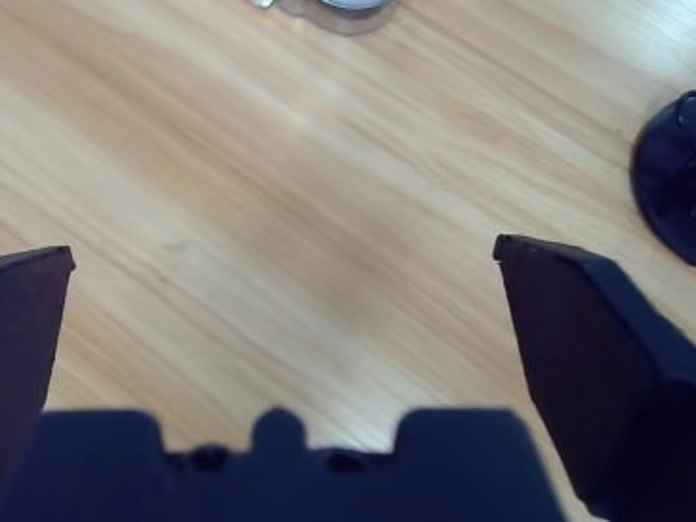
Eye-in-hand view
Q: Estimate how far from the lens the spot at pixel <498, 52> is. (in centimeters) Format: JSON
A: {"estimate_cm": 36.1}
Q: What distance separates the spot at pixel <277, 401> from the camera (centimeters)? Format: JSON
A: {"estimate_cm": 30.4}
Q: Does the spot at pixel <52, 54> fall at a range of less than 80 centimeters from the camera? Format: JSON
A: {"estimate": true}
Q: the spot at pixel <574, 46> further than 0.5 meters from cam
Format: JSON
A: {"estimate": false}
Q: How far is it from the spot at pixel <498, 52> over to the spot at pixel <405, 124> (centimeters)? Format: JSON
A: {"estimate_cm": 7.4}
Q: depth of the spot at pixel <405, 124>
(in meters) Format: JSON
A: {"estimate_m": 0.346}
